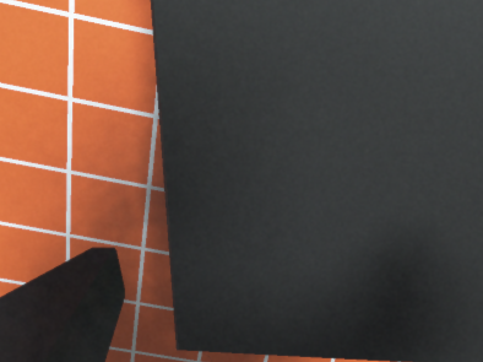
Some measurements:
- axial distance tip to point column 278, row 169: 0.05 metres
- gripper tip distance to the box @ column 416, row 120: 0.05 metres
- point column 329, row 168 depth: 0.14 metres
